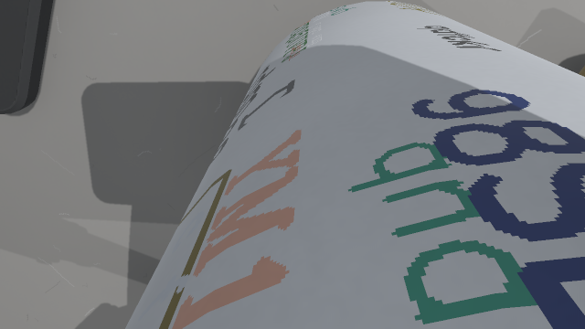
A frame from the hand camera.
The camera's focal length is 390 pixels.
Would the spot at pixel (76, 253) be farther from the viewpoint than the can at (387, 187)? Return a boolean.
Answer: True
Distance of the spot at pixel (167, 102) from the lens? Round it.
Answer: 5 inches
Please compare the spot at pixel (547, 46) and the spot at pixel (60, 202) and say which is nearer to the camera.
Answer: The spot at pixel (547, 46)
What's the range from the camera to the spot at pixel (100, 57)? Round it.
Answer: 4 inches
